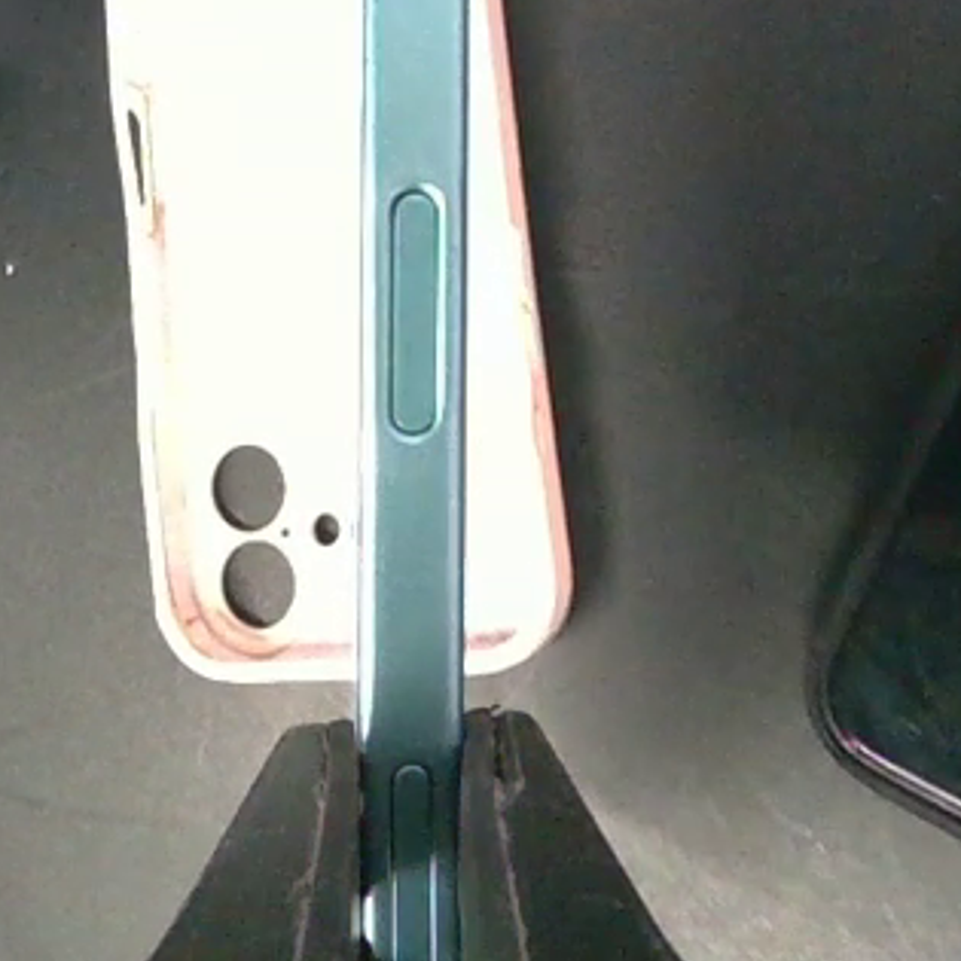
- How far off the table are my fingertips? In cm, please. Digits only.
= 10.2
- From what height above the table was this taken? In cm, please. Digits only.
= 19.0
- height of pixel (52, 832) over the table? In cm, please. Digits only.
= 0.0
